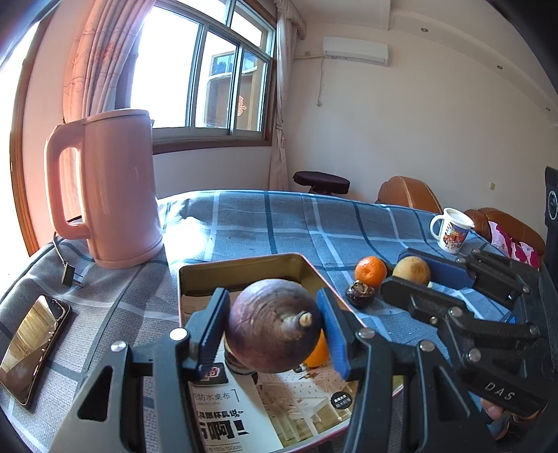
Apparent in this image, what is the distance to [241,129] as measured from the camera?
188.2 centimetres

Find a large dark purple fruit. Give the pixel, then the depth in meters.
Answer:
[274,329], 0.087 meters

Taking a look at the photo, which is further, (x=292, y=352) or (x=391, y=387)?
(x=292, y=352)

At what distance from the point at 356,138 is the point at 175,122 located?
6.382 ft

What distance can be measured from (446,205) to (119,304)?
9.655 ft

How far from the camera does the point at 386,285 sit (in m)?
0.11

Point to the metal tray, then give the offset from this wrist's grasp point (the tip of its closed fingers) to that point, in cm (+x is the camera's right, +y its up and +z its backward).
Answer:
(244, 268), offset (-3.3, -0.1, -11.7)

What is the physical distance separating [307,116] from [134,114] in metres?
2.52

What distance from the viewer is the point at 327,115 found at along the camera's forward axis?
2176 mm

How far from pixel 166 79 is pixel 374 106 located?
7.036 ft

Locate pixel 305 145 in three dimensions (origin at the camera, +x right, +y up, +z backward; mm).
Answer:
(401, 1144, -2414)

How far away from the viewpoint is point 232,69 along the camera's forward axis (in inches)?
55.36

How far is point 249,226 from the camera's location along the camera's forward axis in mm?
392

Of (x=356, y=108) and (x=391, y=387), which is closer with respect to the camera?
(x=391, y=387)

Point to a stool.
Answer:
(321, 179)

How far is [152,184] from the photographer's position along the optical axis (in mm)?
293

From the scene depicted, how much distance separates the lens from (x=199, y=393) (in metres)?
0.13

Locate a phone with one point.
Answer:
[31, 345]

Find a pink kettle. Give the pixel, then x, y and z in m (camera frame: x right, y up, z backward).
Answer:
(112, 188), at (-0.218, 0.068, -0.224)

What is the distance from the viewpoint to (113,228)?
0.24 meters

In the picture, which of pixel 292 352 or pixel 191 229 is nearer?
pixel 292 352

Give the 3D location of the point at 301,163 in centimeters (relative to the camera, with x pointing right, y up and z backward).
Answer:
(36.0, 93.6, -251.9)

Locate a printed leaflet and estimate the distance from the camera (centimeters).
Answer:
[244, 411], 12.3 centimeters
